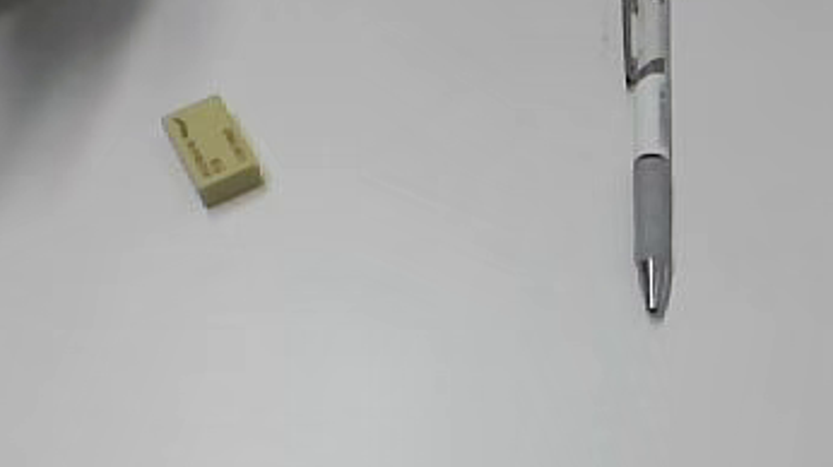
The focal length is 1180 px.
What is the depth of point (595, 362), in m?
0.36
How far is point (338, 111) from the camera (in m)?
0.40
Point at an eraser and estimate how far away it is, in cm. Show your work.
Pixel: (217, 157)
Edges: (192, 107), (237, 193)
Span in pixels = √((237 − 192)² + (193 − 107)²) = 97 px
True span ≈ 3.3 cm
Distance from the camera = focal length × true span / span in pixels = 1180 × 3.3 / 97 = 40.1 cm
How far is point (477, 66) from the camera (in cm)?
41.0
